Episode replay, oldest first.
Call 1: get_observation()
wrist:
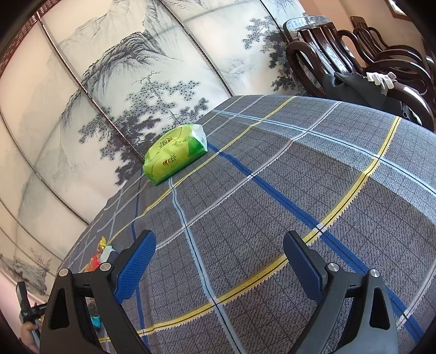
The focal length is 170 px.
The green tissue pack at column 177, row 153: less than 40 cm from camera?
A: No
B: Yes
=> B: Yes
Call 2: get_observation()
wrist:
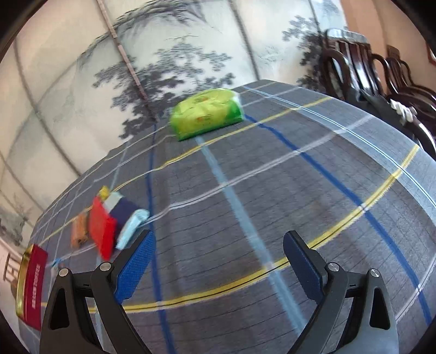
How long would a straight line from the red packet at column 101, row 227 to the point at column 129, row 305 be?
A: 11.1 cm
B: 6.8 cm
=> A: 11.1 cm
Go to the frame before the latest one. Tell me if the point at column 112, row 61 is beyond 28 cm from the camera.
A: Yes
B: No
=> A: Yes
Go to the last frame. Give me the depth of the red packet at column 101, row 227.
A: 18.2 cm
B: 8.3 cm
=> A: 18.2 cm
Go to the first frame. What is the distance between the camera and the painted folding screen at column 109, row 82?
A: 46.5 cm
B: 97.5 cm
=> A: 46.5 cm
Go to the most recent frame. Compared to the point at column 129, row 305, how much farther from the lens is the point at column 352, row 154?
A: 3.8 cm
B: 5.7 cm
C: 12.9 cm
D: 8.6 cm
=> A: 3.8 cm
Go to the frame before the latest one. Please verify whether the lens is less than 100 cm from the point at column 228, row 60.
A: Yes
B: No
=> A: Yes
